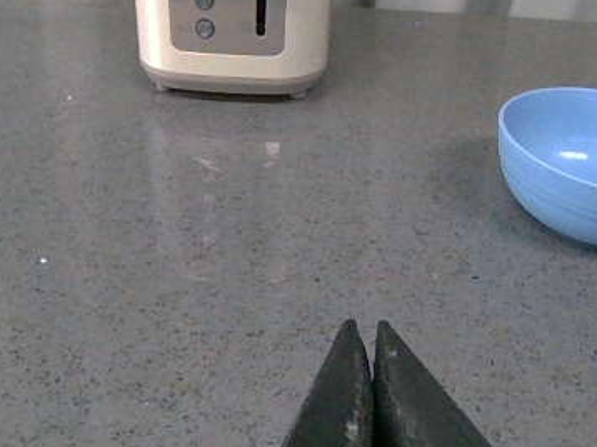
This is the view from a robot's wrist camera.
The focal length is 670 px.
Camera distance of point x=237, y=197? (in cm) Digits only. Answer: 41.2
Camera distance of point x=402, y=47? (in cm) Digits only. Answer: 66.7
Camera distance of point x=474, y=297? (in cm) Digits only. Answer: 34.0
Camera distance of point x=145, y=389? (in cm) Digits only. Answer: 28.1
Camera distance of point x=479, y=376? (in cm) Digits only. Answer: 29.5
